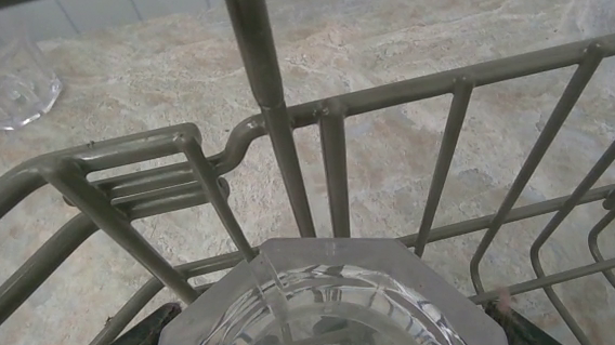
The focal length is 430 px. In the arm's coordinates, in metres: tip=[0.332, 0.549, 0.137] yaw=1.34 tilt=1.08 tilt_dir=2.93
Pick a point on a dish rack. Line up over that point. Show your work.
Dish rack: at (239, 8)
Going straight down, the gripper lands at: (333, 326)
Gap right in the image ≈ -0.009 m
Gap up in the image ≈ 0.021 m
Image right, in the arm's axes = (cos(yaw), sin(yaw)) = (cos(1.34), sin(1.34)) = (0.229, 0.973)
Image up, in the arm's axes = (-sin(yaw), cos(yaw)) = (-0.973, 0.229)
Move = gap right × image right + gap up × image up = -0.009 × (0.229, 0.973) + 0.021 × (-0.973, 0.229) = (-0.022, -0.004) m
New position = tip + move = (0.332, 0.549) + (-0.022, -0.004) = (0.310, 0.545) m
Distance to move = √((-0.022)² + (-0.004)²) = 0.022 m
Already lined up (within 0.02 m)? 0.022 ≥ 0.02, so no
